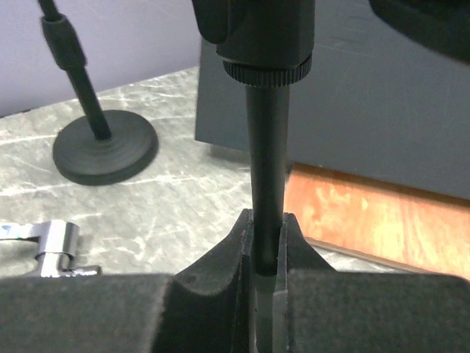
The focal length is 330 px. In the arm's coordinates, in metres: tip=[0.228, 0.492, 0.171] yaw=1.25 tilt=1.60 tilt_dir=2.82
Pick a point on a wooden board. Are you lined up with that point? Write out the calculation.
Wooden board: pixel (388, 217)
Spot straight below the gripper: (260, 324)
Error right in the picture ≈ 0.128 m
Error up in the picture ≈ 0.109 m
Picture right, in the arm's axes = (cos(yaw), sin(yaw)) = (cos(1.25), sin(1.25)) = (0.315, 0.949)
Picture up, in the arm's axes = (-sin(yaw), cos(yaw)) = (-0.949, 0.315)
Move = error right · picture right + error up · picture up = 0.128 · (0.315, 0.949) + 0.109 · (-0.949, 0.315) = (-0.063, 0.156) m
Goal = tip + move = (0.228, 0.492) + (-0.063, 0.156) = (0.165, 0.648) m
Length of the move = √((-0.063)² + 0.156²) = 0.168 m
Lined up (within 0.02 m)? 0.168 ≥ 0.02, so no
